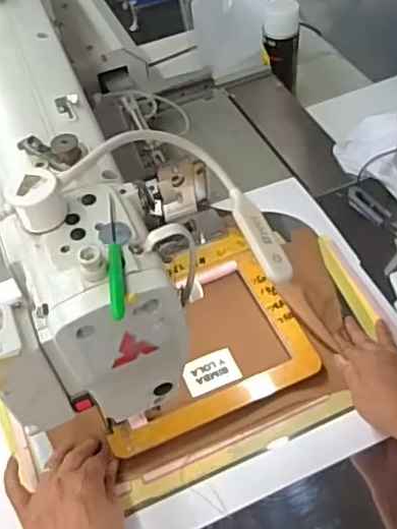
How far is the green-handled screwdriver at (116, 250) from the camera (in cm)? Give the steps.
Edge pixels: (111, 196), (119, 320)
Physical span across the line of sight ~ 9.1 cm
Span in pixels = sqrt((119 - 111)**2 + (320 - 196)**2) = 124 px
Focal length ~ 590 px
Distance from the camera = focal length * physical span / span in pixels = 590 * 9.1 / 124 = 43.3 cm
